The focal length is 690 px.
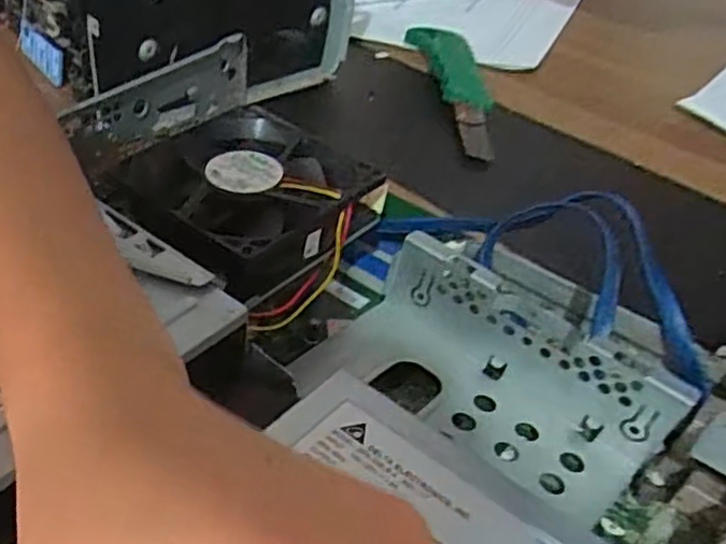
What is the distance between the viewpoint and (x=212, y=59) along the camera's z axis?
0.412 meters

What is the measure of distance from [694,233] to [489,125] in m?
0.149

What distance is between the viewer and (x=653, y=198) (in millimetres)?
533

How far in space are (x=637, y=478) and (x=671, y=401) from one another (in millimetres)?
38

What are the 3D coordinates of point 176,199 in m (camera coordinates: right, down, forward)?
(-0.083, -0.031, 0.297)

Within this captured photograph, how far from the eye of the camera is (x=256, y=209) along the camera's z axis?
0.301 m

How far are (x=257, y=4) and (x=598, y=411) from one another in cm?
35.5

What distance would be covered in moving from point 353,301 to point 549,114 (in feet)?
0.941

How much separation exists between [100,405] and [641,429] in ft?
0.774

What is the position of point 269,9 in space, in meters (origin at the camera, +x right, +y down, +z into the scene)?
(-0.072, -0.181, 0.512)

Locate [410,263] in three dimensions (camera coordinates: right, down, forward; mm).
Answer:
(17, -2, 338)

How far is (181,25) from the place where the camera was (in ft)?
1.606

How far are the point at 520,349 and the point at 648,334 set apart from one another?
67 mm

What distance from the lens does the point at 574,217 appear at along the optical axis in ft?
1.420

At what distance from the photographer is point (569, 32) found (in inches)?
27.61

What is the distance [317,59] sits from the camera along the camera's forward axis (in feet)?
1.864

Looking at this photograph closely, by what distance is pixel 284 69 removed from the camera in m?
0.551

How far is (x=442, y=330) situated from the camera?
1.110 feet
